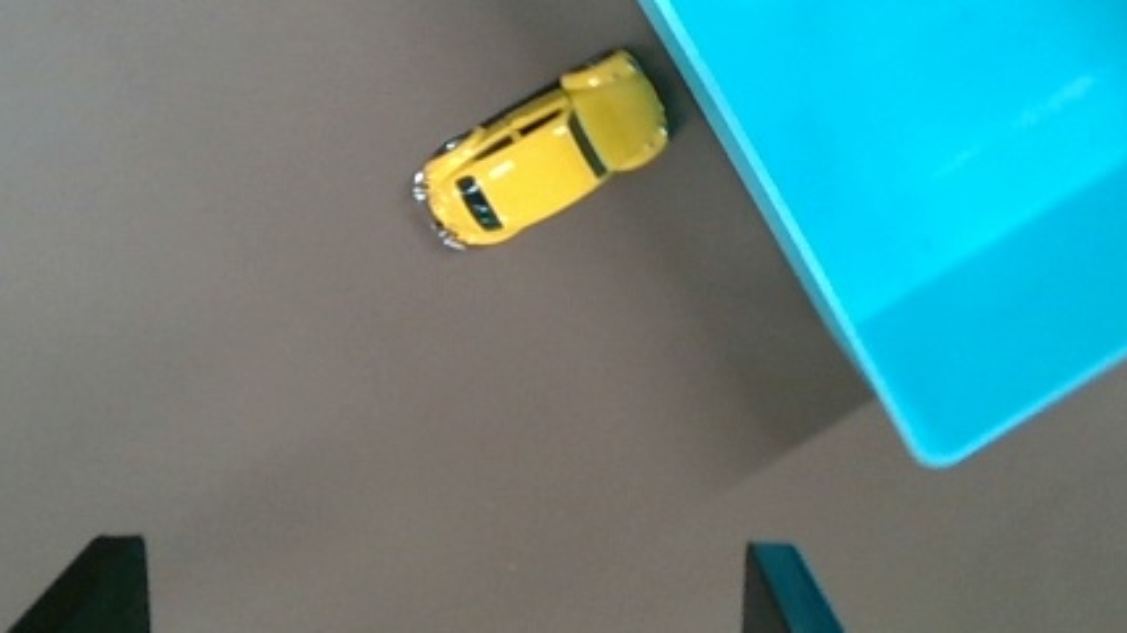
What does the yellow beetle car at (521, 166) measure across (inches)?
~1.9 in
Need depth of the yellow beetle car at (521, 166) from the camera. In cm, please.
~40.6 cm
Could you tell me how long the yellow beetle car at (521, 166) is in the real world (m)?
~0.107 m
